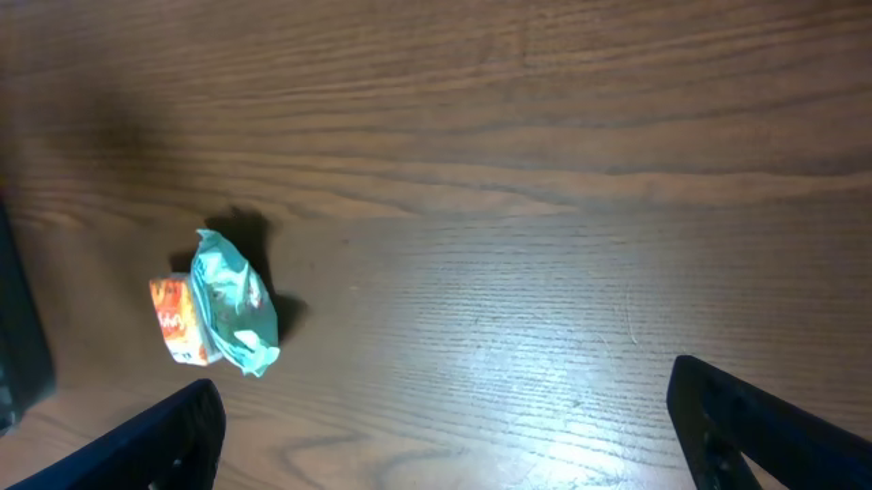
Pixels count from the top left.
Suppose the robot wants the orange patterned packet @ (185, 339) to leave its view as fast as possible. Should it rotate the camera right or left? right
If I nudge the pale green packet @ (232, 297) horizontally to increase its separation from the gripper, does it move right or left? left
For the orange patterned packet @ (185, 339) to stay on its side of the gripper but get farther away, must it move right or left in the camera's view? left
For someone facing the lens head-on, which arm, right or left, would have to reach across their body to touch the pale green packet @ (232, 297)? left
